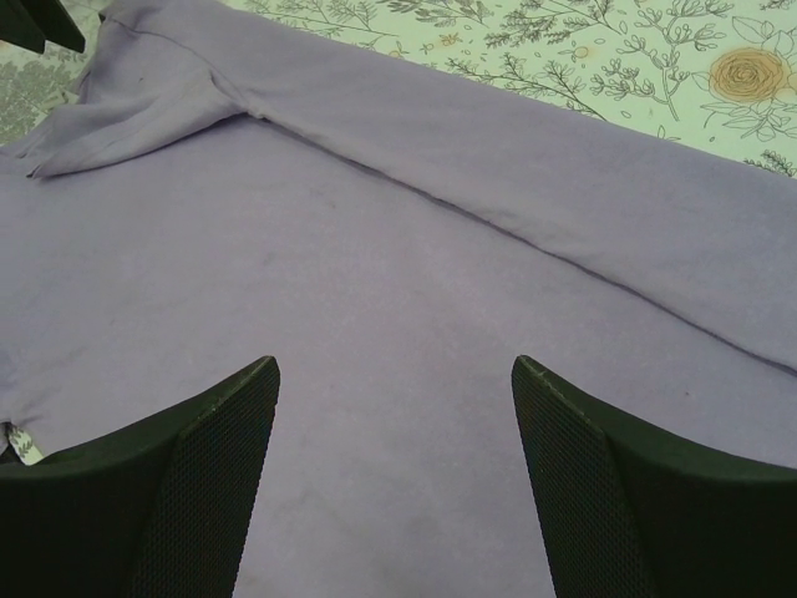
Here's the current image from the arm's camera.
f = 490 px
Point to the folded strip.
(561, 163)
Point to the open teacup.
no open teacup in this image
